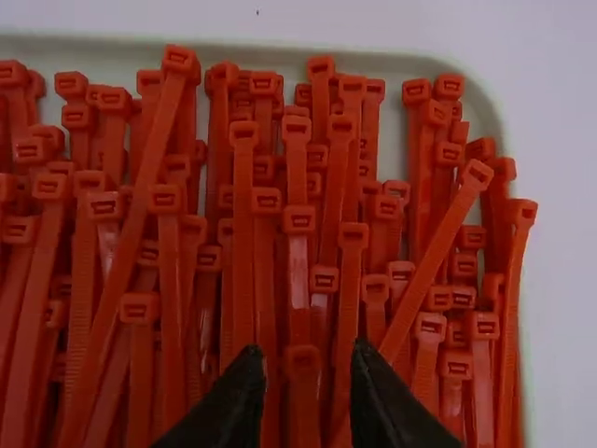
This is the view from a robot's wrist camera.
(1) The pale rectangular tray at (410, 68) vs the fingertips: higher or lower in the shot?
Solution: Higher
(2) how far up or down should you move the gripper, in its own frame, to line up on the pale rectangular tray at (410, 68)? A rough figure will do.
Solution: Up by 0.07 meters
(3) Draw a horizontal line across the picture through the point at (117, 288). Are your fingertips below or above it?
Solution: Below
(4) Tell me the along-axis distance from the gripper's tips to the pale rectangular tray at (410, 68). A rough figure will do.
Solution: Approximately 0.08 meters
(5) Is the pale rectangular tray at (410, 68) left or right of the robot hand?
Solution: Right
